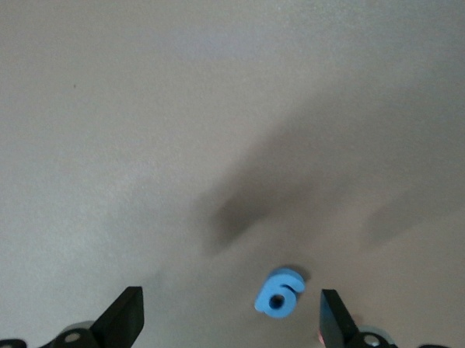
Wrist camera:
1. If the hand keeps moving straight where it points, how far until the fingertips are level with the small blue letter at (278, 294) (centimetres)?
2.5 centimetres
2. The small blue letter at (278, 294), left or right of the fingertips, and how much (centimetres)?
right by 2.8 centimetres
